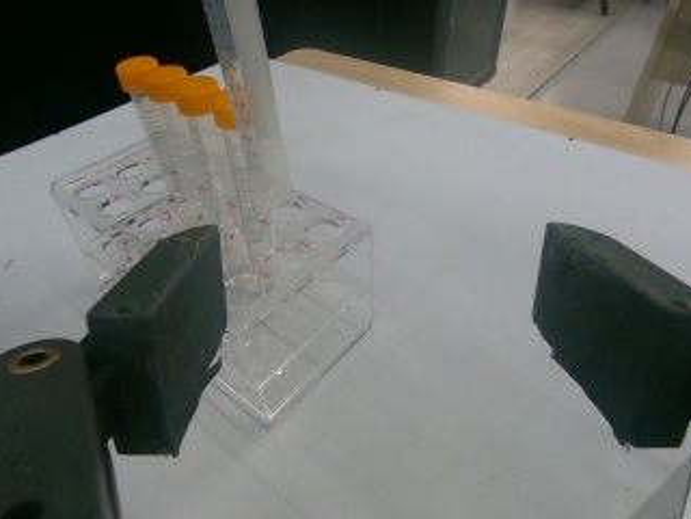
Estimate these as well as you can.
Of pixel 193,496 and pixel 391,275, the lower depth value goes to pixel 193,496.
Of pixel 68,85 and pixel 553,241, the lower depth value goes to pixel 553,241.
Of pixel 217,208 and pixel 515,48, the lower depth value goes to pixel 217,208.
